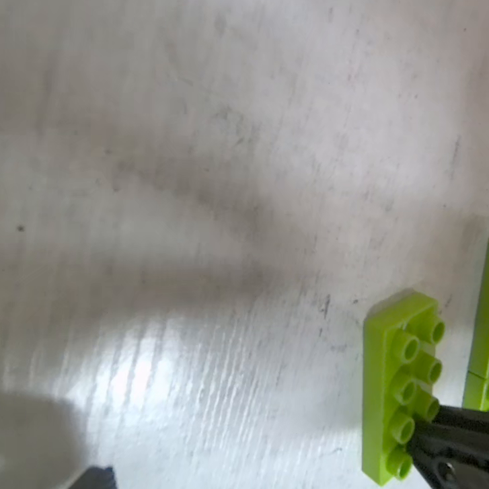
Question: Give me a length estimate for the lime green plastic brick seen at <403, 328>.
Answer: Around 6.3 centimetres.

